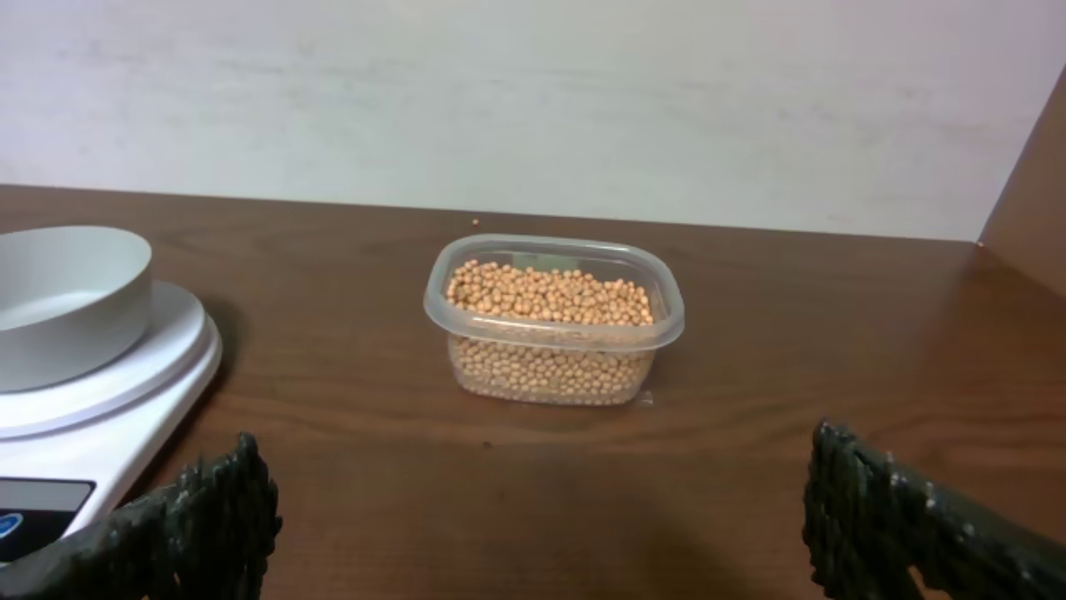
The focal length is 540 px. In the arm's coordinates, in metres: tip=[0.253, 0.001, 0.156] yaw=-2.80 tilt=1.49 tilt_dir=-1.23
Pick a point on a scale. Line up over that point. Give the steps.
Scale: at (87, 427)
Going straight down, the gripper lands: below the image
Offset right in the image ≈ -0.225 m
Offset up in the image ≈ 0.145 m
Image right, in the arm's axes = (cos(yaw), sin(yaw)) = (cos(-2.80), sin(-2.80)) = (-0.942, -0.335)
Image up, in the arm's axes = (-sin(yaw), cos(yaw)) = (0.335, -0.942)
Move = offset right × image right + offset up × image up = -0.225 × (-0.942, -0.335) + 0.145 × (0.335, -0.942) = (0.261, -0.061) m
New position = tip + move = (0.253, 0.001) + (0.261, -0.061) = (0.514, -0.060) m
Length of the move = √(0.261² + (-0.061)²) = 0.268 m
Already lined up (within 0.02 m)? 0.268 ≥ 0.02, so no
